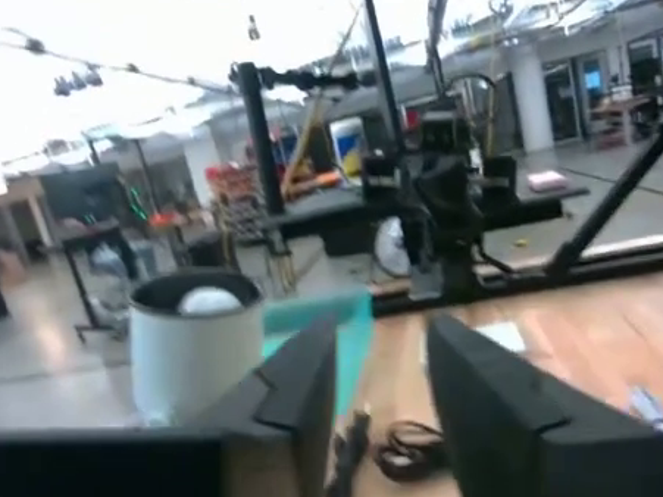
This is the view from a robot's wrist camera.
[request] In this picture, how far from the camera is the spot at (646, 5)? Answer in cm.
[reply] 408
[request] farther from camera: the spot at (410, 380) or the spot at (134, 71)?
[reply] spot at (134, 71)
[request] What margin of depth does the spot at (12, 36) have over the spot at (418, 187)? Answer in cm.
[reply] 336
